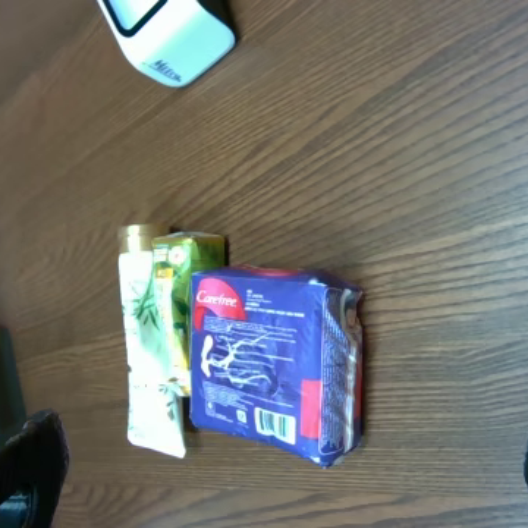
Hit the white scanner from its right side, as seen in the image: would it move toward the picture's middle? no
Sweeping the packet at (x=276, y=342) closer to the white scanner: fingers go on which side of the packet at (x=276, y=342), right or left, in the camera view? right
